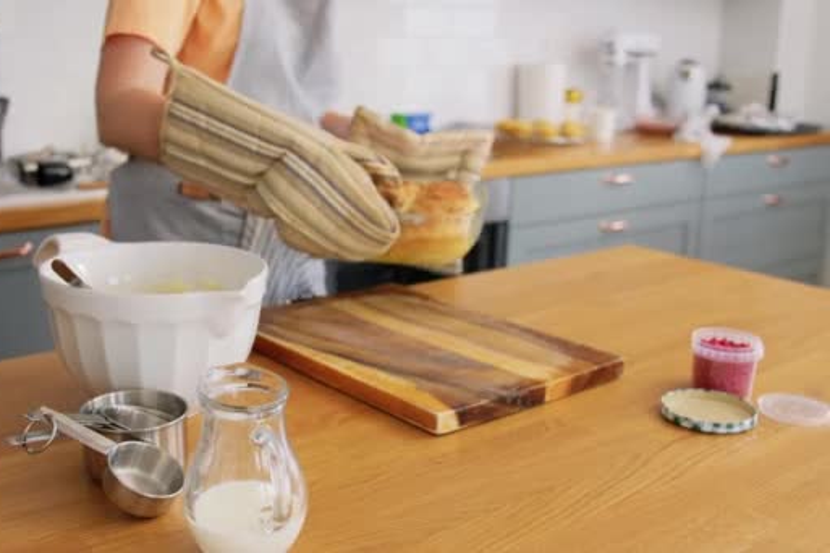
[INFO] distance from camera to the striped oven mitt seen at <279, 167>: 5 ft
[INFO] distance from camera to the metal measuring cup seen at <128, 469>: 4 ft
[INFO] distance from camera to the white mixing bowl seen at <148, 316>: 4 ft
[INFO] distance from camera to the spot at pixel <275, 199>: 5 ft
